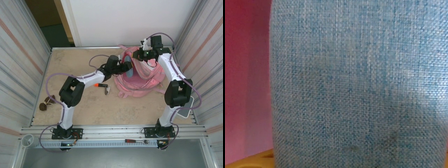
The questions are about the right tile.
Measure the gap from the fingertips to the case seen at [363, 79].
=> About 51 millimetres.
